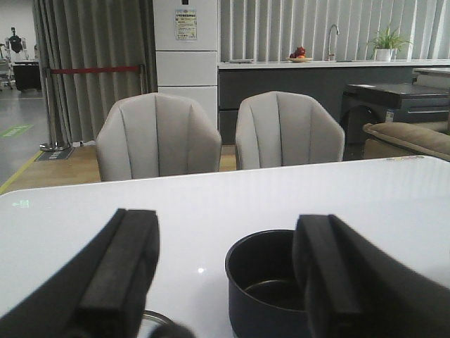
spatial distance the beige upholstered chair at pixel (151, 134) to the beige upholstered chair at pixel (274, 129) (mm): 513
